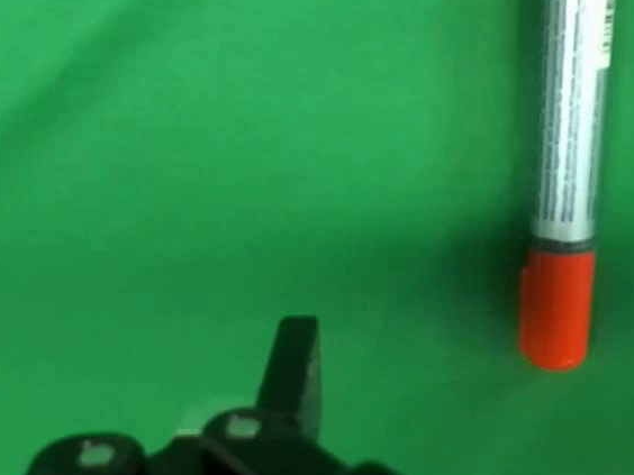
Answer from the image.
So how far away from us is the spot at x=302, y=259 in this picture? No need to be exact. 24 cm
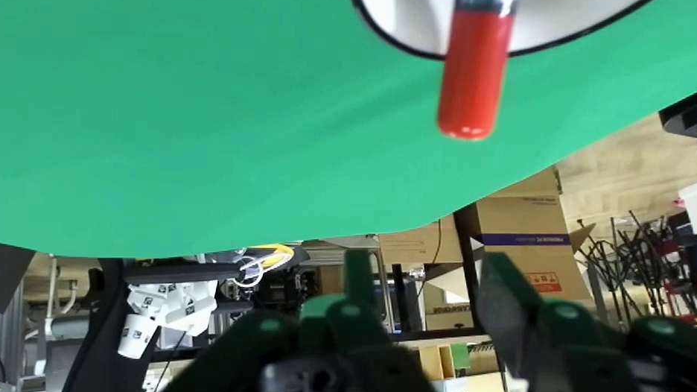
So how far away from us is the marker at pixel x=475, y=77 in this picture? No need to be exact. 15 cm
